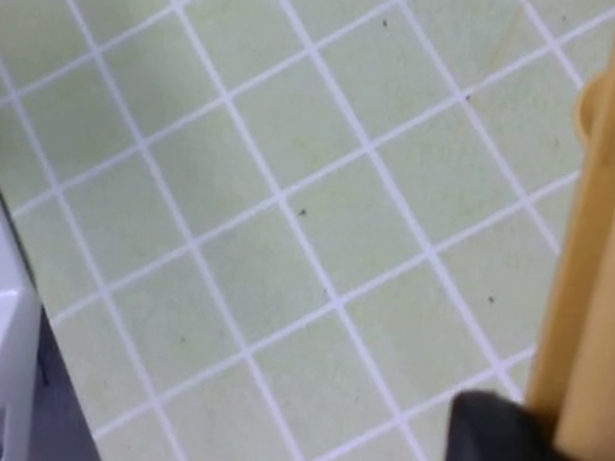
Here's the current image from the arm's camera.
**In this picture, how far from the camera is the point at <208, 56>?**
about 42.6 cm

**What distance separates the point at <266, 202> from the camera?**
about 40.8 cm

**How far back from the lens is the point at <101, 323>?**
about 40.5 cm

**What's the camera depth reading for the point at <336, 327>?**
about 38.9 cm

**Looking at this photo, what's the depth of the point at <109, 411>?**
about 39.8 cm

